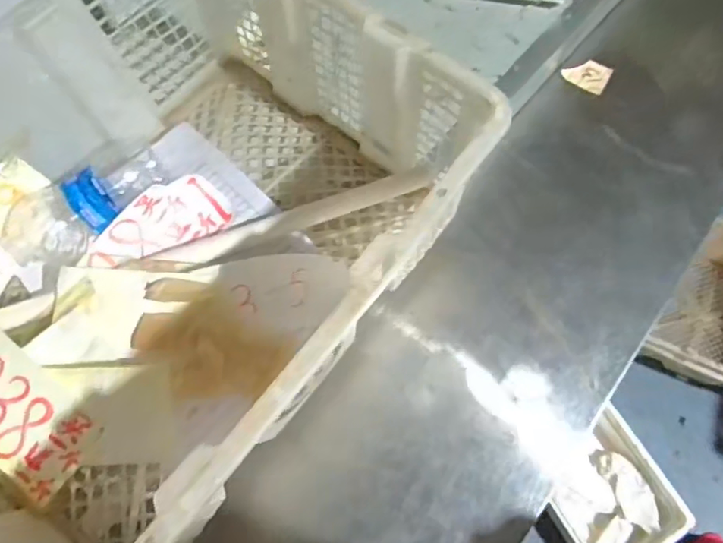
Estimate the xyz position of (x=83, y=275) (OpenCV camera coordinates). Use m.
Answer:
(-0.230, 0.002, 0.494)

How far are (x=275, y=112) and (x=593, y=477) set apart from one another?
985mm

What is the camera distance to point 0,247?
0.51 m

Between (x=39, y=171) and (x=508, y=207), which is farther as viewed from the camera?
(x=508, y=207)

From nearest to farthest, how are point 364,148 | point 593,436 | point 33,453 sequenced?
point 33,453 → point 364,148 → point 593,436

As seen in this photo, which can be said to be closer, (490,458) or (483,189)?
(490,458)

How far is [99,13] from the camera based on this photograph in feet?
1.56

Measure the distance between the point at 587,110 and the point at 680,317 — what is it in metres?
0.86

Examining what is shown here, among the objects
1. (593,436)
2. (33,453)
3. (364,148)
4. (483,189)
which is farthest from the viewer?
(593,436)

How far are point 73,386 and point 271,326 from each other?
0.16 metres

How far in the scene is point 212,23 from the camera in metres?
0.55

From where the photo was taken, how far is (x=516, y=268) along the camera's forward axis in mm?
582

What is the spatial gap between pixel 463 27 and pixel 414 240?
14.02 inches

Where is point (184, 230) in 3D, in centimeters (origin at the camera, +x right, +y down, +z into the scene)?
(-15.9, -3.8, 52.4)

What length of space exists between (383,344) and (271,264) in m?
0.17

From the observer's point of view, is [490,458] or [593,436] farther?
[593,436]

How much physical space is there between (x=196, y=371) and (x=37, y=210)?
0.22 meters

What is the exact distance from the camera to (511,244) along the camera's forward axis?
58.9cm

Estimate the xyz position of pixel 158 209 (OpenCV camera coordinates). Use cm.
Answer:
(-17.9, -5.6, 51.5)

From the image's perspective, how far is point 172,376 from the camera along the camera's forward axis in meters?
0.45

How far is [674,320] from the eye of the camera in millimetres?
1275

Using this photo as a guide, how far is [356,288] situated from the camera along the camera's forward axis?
1.127 ft

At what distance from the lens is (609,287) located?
0.56 meters
